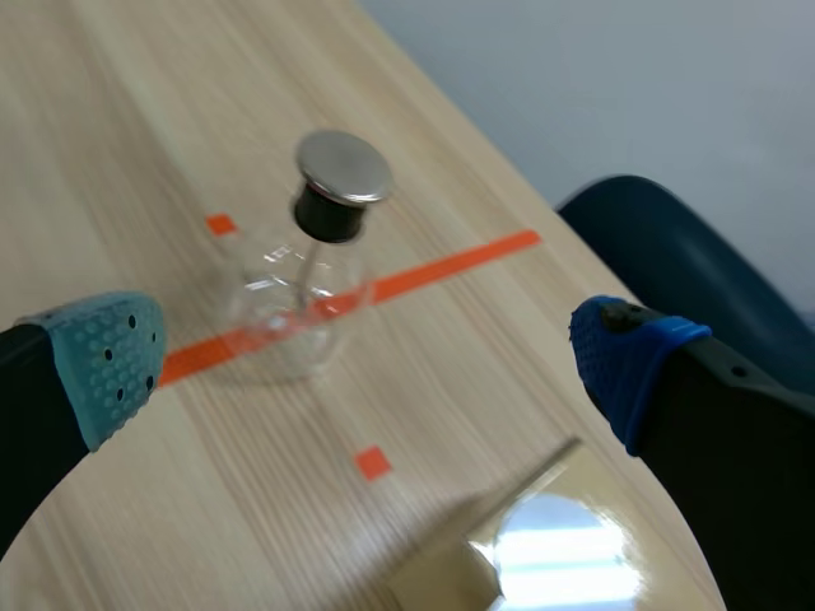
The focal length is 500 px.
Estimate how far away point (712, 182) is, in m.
1.225
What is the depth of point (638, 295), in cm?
58.4
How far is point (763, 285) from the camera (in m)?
0.563
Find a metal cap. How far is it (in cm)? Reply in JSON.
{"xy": [340, 166], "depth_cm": 25.0}
